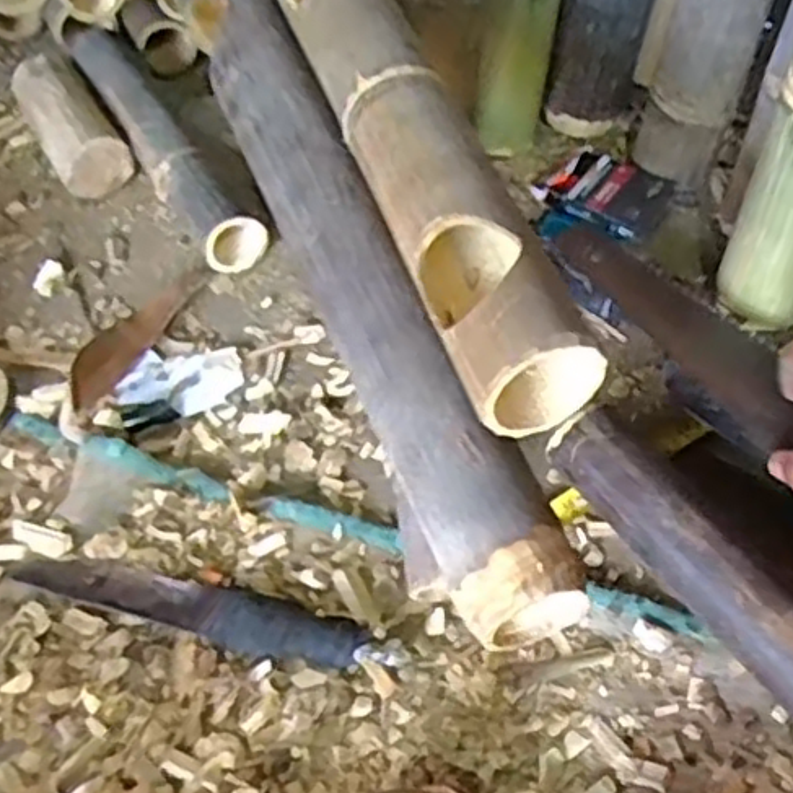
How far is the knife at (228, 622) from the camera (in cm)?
61.5
